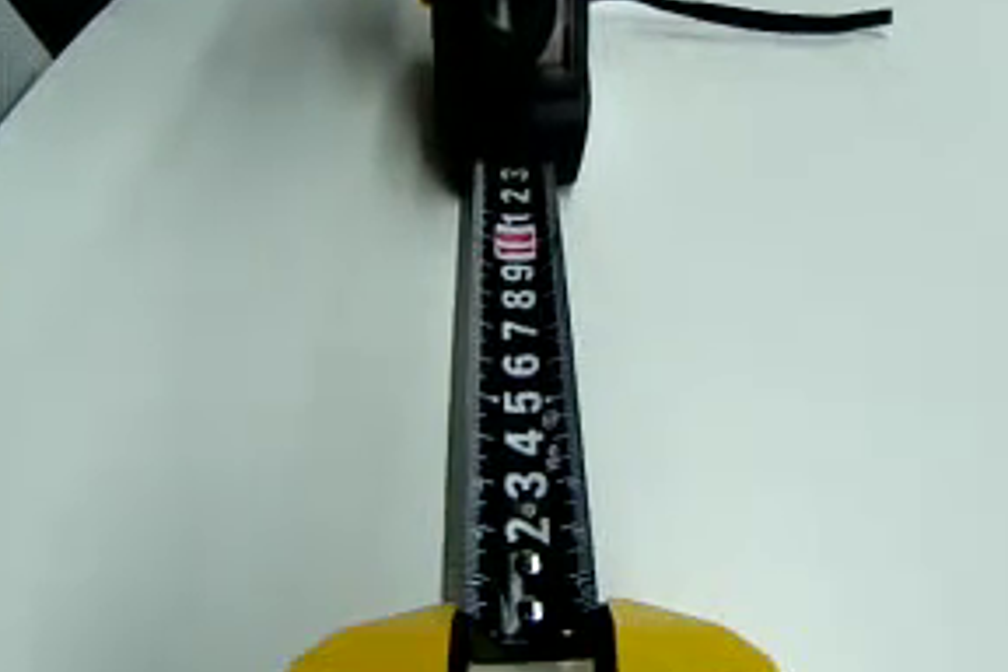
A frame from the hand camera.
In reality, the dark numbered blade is twenty-six millimetres wide.
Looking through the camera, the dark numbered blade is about one hundred forty-eight millimetres away.
